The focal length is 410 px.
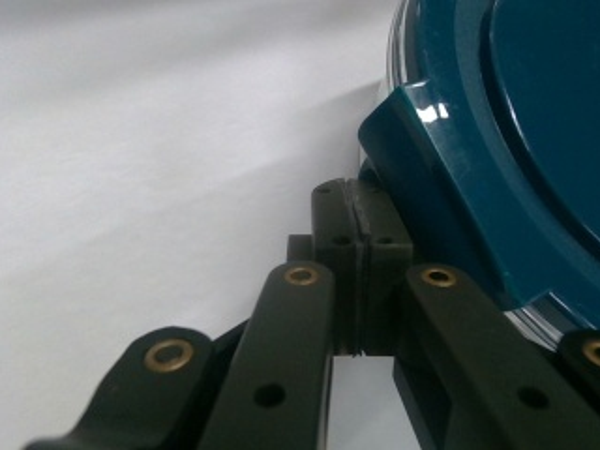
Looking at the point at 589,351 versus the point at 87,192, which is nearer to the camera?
the point at 589,351

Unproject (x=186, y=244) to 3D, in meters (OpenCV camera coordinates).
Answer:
(-0.034, 0.006, 0.125)

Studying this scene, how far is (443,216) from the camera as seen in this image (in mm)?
91

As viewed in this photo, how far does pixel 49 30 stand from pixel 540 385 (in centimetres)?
16.7

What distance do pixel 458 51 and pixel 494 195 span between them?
38 mm

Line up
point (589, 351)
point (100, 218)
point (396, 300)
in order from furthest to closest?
point (100, 218), point (396, 300), point (589, 351)

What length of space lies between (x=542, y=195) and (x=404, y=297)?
45mm

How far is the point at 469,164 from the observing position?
0.089 m

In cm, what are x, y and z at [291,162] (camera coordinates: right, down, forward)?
(-0.3, -2.3, 14.7)

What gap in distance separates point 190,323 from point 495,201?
0.087 metres

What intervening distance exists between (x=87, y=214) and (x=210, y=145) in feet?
0.145

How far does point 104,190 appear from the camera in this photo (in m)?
0.124

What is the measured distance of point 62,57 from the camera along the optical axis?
136 mm

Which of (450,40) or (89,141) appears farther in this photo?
(89,141)

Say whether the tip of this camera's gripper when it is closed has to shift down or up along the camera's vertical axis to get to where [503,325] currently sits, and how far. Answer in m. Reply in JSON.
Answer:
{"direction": "down", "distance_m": 0.021}

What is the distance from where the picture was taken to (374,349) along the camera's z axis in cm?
8.8

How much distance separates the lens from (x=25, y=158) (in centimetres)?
12.1

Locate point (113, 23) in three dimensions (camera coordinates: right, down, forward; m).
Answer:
(-0.066, -0.071, 0.146)

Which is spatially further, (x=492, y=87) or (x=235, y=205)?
(x=235, y=205)

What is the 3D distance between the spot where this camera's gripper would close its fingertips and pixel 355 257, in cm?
2.5

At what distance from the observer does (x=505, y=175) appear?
0.298ft

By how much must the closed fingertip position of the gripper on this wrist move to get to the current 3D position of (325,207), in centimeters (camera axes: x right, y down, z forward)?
(-0.3, 0.0, -0.6)

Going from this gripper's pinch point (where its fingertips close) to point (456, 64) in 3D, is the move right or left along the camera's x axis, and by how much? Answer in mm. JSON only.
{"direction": "right", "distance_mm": 28}

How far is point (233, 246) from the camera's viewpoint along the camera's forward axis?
0.424 feet

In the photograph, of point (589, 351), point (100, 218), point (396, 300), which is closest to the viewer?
point (589, 351)

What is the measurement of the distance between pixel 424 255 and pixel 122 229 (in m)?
0.086

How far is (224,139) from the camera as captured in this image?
5.59 inches
